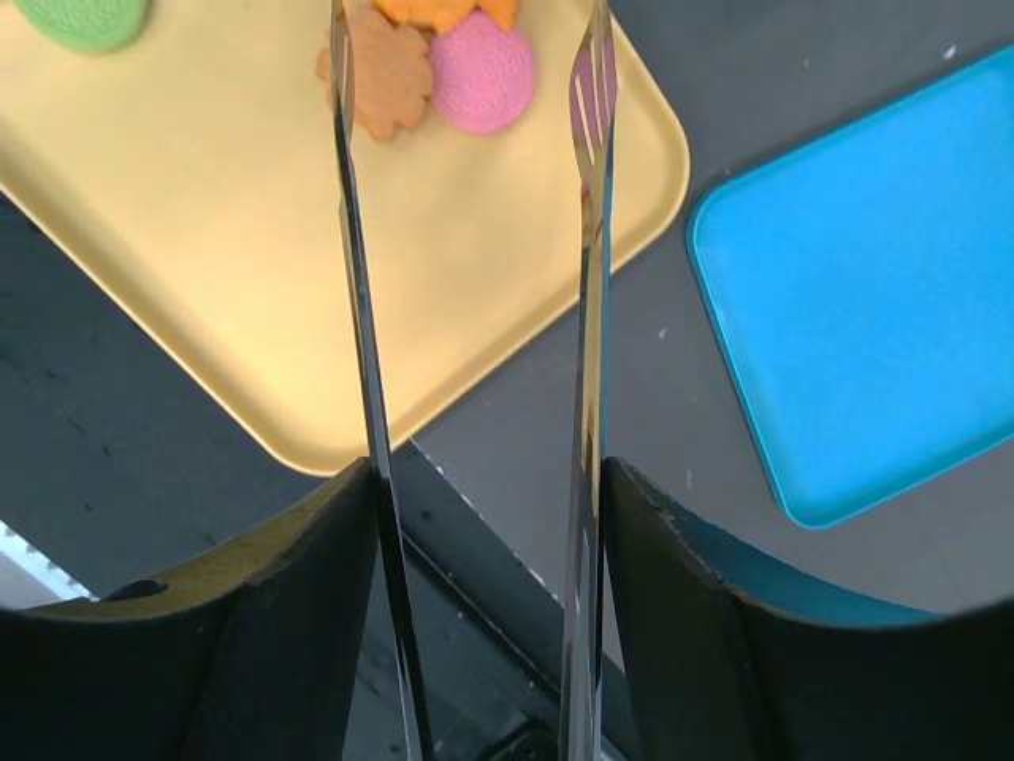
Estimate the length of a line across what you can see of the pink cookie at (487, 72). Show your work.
Real span ≈ 4.0 cm
Endpoints: (434, 76), (534, 69)
Span in the image = √((534 - 434)² + (76 - 69)²) = 100 px
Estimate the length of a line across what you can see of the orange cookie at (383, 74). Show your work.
Real span ≈ 2.9 cm
Endpoints: (355, 76), (431, 71)
Span in the image = √((431 - 355)² + (76 - 71)²) = 76 px
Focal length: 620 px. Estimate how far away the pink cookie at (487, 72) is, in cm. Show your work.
Distance = focal length · real span / span in the image = 620 · 4.0 / 100 = 24.8 cm
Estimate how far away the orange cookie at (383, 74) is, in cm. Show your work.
Distance = focal length · real span / span in the image = 620 · 2.9 / 76 = 23.7 cm
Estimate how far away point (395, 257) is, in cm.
26.3
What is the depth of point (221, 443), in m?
0.270
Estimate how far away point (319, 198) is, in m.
0.253
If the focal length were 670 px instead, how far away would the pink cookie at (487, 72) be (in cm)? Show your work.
Distance = focal length · real span / span in the image = 670 · 4.0 / 100 = 26.8 cm
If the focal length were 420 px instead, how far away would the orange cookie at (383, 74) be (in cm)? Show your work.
Distance = focal length · real span / span in the image = 420 · 2.9 / 76 = 16.0 cm
